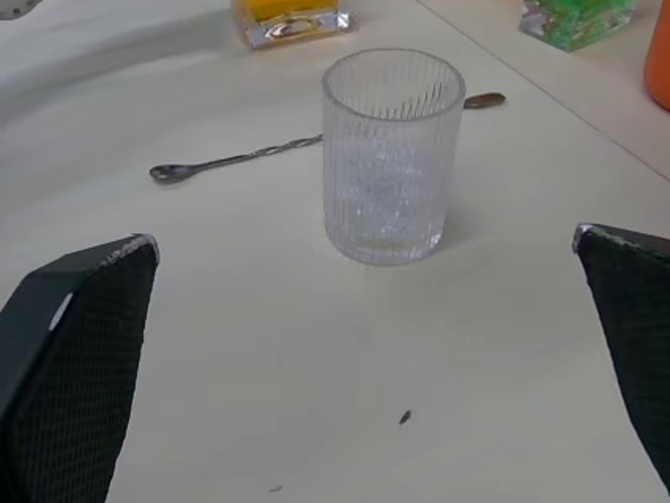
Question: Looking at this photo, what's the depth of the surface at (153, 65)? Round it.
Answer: The surface at (153, 65) is at a depth of 47cm.

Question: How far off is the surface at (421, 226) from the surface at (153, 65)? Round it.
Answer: Taking depth into account, the surface at (153, 65) and the surface at (421, 226) are 27cm apart.

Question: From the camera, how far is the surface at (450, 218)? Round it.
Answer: The distance from the camera to the surface at (450, 218) is 36cm.

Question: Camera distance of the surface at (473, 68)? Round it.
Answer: The surface at (473, 68) sits 48cm from the camera.

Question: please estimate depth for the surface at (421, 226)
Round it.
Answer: The surface at (421, 226) sits 32cm from the camera.

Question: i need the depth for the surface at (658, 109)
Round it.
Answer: By my estimate, the surface at (658, 109) is 44cm from the camera.

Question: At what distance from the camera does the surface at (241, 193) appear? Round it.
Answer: The camera sees the surface at (241, 193) at a depth of 37cm.

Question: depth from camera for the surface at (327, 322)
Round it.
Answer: From the lens, the surface at (327, 322) is about 31cm away.

